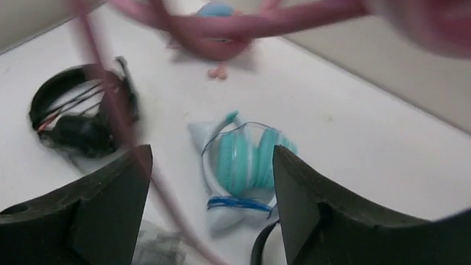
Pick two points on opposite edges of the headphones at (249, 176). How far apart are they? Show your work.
Physical size ≈ 16.6 cm
Edges: (236, 110), (258, 218)
Size in pixels = √((258 - 236)² + (218 - 110)²) = 110 px
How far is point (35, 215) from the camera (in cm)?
6.9
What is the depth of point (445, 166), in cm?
54.8
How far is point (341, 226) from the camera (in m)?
0.064
